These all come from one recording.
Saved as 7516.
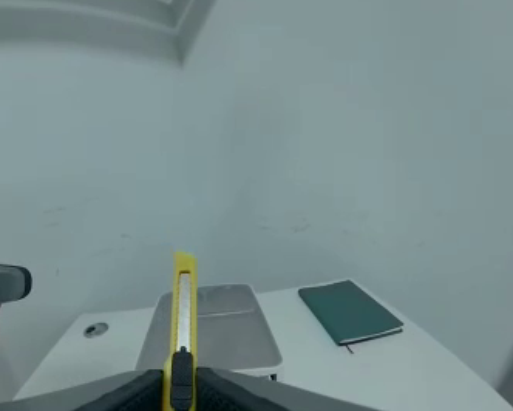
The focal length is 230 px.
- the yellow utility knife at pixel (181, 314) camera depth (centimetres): 10.8
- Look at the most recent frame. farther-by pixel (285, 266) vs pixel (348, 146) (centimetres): 14.9
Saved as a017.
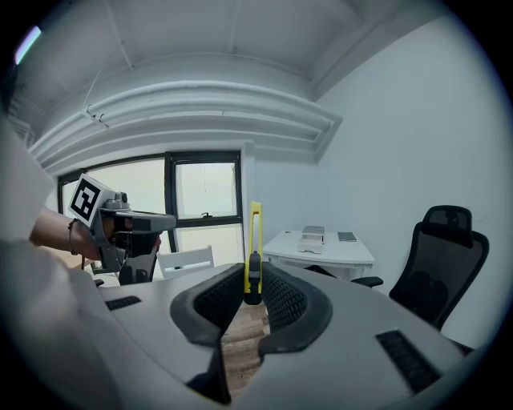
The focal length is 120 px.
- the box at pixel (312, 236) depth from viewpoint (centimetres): 96.5
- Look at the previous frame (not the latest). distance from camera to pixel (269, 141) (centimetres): 78.2
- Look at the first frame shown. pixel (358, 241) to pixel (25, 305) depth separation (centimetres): 32.1
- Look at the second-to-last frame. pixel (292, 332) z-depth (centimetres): 43.5
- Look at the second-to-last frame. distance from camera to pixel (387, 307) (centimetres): 49.9
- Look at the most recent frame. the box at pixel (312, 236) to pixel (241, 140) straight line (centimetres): 119.7
